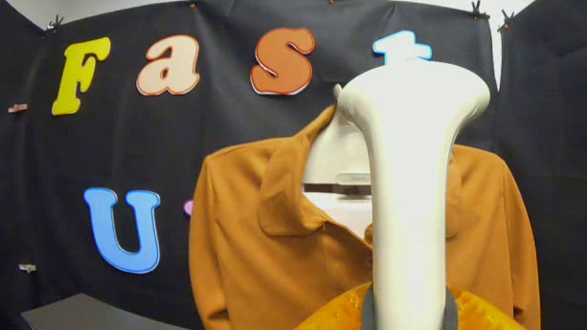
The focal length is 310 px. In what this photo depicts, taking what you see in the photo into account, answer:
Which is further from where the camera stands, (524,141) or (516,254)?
(524,141)

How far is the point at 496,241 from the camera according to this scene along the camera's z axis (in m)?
0.291

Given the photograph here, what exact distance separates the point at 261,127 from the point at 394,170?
821 millimetres

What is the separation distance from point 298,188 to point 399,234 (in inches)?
8.52

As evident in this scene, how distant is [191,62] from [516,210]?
3.221 feet

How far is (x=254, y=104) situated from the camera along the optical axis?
92.7cm

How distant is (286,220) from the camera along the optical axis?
1.095 ft

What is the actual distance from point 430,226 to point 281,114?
0.842 meters

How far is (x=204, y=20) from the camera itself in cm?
95.0

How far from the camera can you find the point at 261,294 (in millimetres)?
330

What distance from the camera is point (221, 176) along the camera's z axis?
37.7 cm

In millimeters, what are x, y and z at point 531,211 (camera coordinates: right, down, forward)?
(676, 175, 712)

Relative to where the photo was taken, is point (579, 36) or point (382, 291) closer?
point (382, 291)

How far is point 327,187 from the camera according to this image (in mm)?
351

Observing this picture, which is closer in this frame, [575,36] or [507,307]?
[507,307]

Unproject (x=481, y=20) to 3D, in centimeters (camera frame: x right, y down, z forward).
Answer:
(68.0, -66.1, 93.5)

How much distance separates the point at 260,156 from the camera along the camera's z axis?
0.369 meters

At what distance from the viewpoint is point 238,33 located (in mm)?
941

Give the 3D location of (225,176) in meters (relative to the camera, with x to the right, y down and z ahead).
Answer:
(-0.084, 0.016, 0.376)

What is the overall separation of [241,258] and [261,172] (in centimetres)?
11.4

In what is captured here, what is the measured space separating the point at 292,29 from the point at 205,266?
0.861 metres

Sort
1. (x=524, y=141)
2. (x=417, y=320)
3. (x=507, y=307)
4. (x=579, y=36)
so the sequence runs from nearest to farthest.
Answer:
(x=417, y=320) < (x=507, y=307) < (x=579, y=36) < (x=524, y=141)

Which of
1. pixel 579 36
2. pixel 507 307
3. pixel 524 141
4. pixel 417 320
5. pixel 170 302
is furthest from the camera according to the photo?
pixel 170 302
